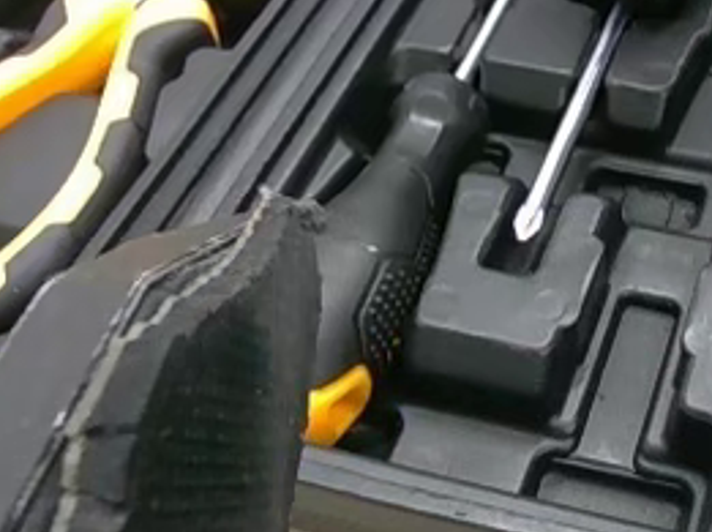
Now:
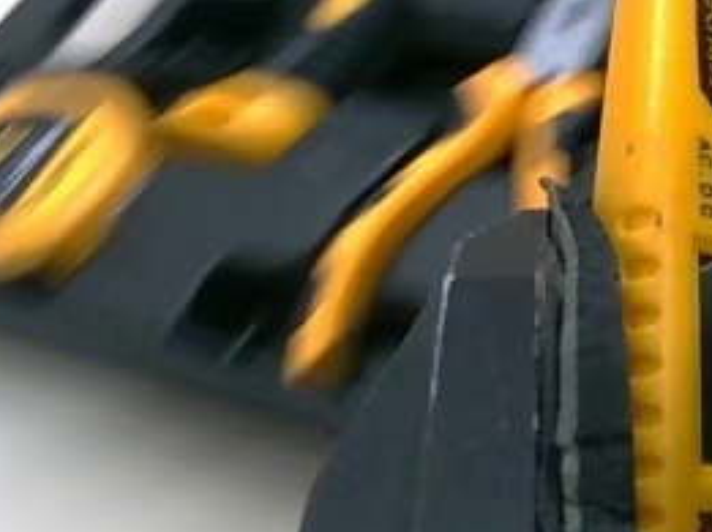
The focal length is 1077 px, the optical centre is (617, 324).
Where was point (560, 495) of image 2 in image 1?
on the gripper
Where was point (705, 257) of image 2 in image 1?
moved
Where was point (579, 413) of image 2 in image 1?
on the gripper
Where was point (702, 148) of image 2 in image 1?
moved
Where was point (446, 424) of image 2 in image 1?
on the gripper
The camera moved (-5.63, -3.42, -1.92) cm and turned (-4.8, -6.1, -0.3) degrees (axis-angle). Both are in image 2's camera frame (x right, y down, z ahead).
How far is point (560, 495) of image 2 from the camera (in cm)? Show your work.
Match in image 1: it moves with the camera, so can't triangulate
Estimated depth ≈ 6.0 cm
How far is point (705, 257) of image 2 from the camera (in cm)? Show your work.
Match in image 1: it moved, so can't triangulate
Estimated depth ≈ 8.7 cm
